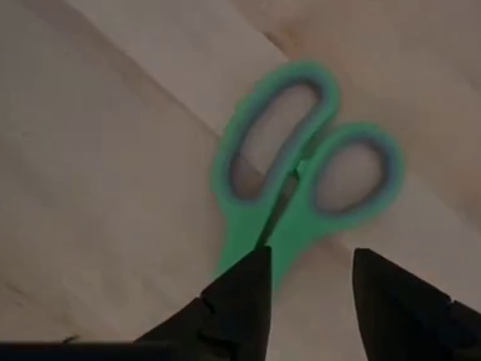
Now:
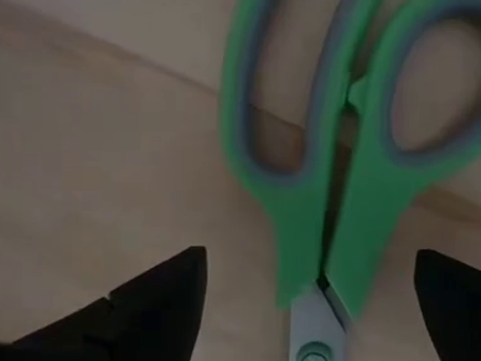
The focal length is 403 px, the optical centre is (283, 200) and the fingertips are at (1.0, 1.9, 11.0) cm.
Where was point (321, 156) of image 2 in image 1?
[270, 197]
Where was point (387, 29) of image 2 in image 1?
[328, 137]
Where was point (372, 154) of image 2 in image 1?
[301, 205]
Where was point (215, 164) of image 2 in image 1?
[201, 180]
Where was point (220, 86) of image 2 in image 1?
[221, 134]
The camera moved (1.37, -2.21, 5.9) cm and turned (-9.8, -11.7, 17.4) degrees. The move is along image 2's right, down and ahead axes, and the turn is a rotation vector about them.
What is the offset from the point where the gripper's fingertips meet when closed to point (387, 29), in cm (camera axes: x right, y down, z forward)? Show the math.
In image 1: (328, 137)
Lens distortion: small
Without the rotation = (328, 137) rotated by (9.8, 11.7, -17.4) degrees = (383, 35)
Disparity in y = 35 − 29 = 6 px, too small to triangulate
Depth by eye ≈ 9.6 cm
Right of the camera = (x − centre x) × depth / focal length = (387 − 283) × 9.6 / 403 = 2.5 cm
Down from the camera = (y − centre y) × depth / focal length = (29 − 200) × 9.6 / 403 = -4.1 cm
From the fingertips = (right, down, depth) − fingertips = (2.5, -4.1, 9.6) − (1.0, 1.9, 11.0) = (1.5, -6.0, -1.4) cm
Is that point where the fingertips would close? no
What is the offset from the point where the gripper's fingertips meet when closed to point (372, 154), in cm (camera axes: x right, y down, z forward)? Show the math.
In image 1: (301, 205)
Lens distortion: small
Without the rotation = (301, 205) rotated by (9.8, 11.7, -17.4) degrees = (375, 117)
Disparity in y = 117 − 154 = -37 px
Pixels from centre = 117 − 200 = -83 px
Depth = (focal length × move down − pixels from centre × move ahead) / disparity = (403 × (-2.21) − (-83) × 5.9) / (-37) = (-890.63 − (-489.7)) / (-37) = -400.93 / (-37) = 10.8 cm
Right of the camera = (x − centre x) × depth / focal length = (372 − 283) × 10.8 / 403 = 2.4 cm
Down from the camera = (y − centre y) × depth / focal length = (154 − 200) × 10.8 / 403 = -1.2 cm
From the fingertips = (right, down, depth) − fingertips = (2.4, -1.2, 10.8) − (1.0, 1.9, 11.0) = (1.4, -3.1, -0.2) cm
Is that point where the fingertips would close? no
